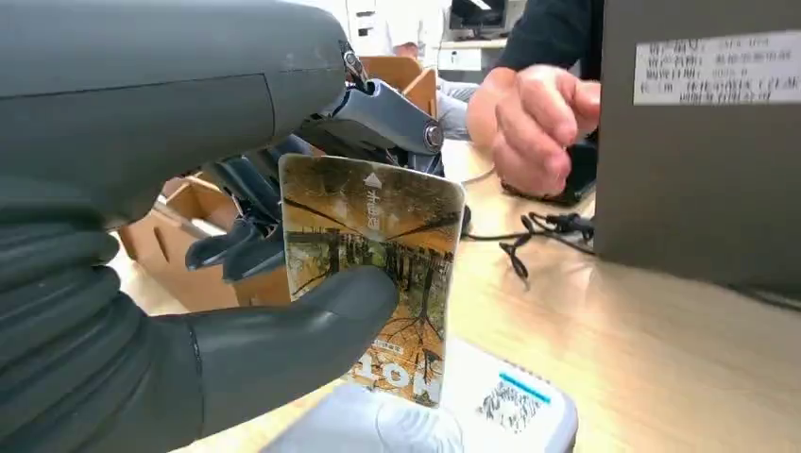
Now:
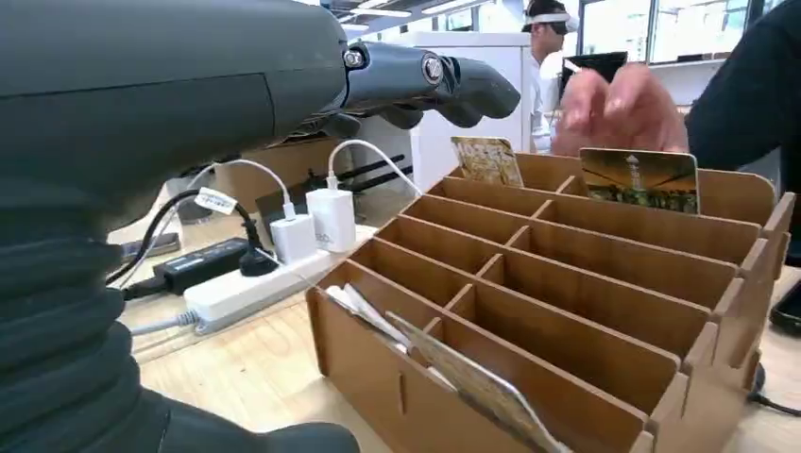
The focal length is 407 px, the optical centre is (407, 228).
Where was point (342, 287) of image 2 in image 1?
hidden
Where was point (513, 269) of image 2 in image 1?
hidden
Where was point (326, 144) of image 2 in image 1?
hidden
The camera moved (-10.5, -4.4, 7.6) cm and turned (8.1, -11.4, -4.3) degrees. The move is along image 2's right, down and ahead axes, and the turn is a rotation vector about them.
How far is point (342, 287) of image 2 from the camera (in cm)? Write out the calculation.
In image 1: hidden, so can't triangulate
Depth ≈ 27.6 cm
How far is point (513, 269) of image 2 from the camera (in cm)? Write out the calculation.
In image 1: hidden, so can't triangulate
Depth ≈ 22.5 cm
